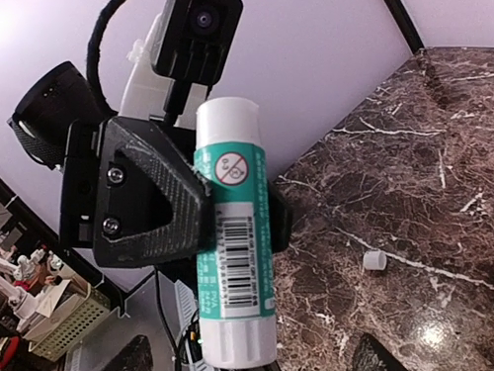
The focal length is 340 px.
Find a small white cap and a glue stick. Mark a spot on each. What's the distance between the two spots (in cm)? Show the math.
Small white cap: pixel (226, 120), depth ≈ 10.4 cm
Glue stick: pixel (235, 281), depth ≈ 9.0 cm
Offset across the image ≈ 4.6 cm
Depth offset = 10.4 - 9.0 = 1.4 cm
Straight-line distance = sqrt(offset across the image^2 + depth offset^2) = sqrt(4.6^2 + 1.4^2) = 4.8 cm
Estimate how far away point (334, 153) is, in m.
0.668
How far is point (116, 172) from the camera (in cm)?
13.2
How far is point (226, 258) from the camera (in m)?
0.092
